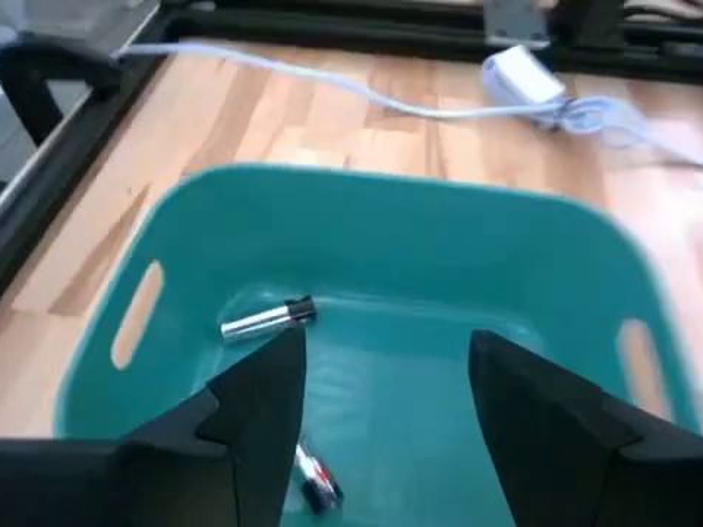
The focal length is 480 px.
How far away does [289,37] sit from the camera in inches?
16.68

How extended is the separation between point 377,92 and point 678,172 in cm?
23.3

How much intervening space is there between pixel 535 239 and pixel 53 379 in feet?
0.797

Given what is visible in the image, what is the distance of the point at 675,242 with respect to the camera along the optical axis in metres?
0.301

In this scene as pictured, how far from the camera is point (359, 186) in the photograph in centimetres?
21.5

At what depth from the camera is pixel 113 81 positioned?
34.8cm

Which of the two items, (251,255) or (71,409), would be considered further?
(251,255)

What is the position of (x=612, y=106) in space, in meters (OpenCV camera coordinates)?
(0.178, -0.107, 0.323)

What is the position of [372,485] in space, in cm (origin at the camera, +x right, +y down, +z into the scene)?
(0.9, 9.7, 20.6)

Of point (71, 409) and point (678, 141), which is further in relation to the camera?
point (678, 141)

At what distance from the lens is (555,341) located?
240mm

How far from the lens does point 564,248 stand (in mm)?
216

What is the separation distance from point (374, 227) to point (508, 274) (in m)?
0.073

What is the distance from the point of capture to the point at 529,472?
7.8 cm

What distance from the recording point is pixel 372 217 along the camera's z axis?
0.744ft

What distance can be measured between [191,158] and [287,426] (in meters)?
0.288

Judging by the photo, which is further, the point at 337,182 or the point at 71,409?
the point at 337,182

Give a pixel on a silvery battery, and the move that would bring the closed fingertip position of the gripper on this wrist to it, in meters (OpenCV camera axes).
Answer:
(268, 318), offset (-0.052, 0.008, 0.134)
